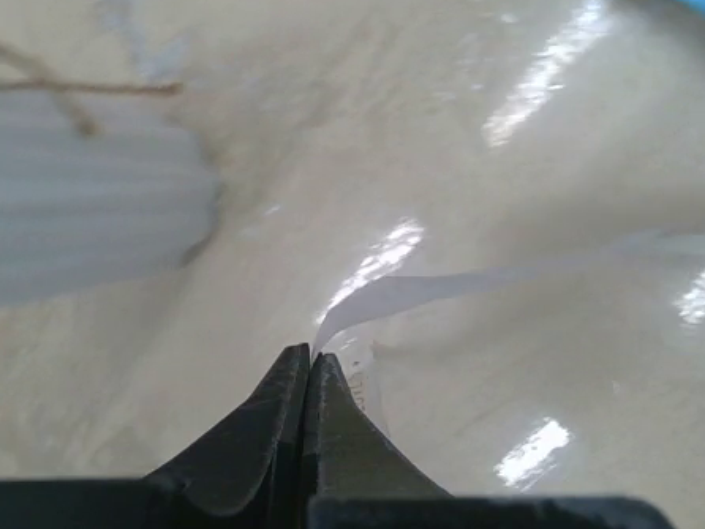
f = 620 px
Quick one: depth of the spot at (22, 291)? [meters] It's 0.207 m away.
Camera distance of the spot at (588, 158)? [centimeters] Approximately 25.6 cm.
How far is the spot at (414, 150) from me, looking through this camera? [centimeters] Approximately 27.6 cm.
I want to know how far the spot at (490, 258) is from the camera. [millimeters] Close to 272 mm.
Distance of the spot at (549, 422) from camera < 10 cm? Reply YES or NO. NO.
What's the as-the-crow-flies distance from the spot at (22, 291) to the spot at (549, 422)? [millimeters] Roughly 218 mm.
